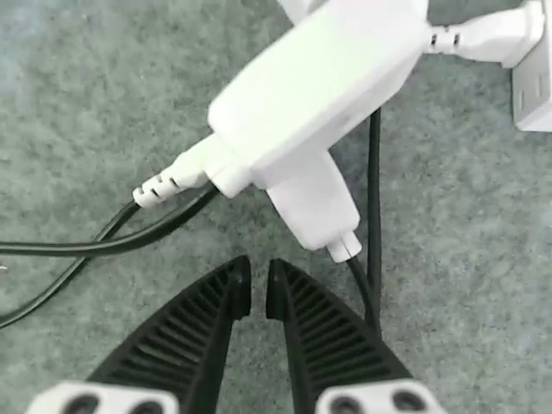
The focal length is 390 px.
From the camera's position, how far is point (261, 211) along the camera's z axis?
0.132 m

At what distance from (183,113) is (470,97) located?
0.099 meters

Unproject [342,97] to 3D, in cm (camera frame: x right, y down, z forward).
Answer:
(1.4, -2.1, 7.8)

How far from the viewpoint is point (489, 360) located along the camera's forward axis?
0.426ft

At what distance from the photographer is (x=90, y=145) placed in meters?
0.134

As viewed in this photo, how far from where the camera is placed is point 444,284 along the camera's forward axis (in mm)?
132

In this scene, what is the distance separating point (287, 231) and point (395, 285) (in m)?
0.040

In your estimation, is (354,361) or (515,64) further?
(515,64)

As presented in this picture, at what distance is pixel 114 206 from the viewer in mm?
131

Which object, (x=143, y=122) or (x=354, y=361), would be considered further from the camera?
(x=143, y=122)

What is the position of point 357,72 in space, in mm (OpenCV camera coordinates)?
(17, -26, 77)

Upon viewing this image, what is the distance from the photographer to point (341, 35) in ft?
0.254

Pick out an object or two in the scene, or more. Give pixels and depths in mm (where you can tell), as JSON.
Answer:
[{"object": "ribbed-collar plug", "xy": [185, 177]}, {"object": "large white plastic outlet block", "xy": [323, 82], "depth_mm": 77}, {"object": "small white socket box", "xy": [536, 90], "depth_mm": 123}, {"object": "short stubby plug", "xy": [312, 208], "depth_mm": 103}]

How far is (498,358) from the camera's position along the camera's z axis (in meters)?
0.130

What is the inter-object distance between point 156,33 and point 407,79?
0.089 metres

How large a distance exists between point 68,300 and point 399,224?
0.370 ft

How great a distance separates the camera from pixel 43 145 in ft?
0.438

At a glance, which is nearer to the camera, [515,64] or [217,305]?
[217,305]
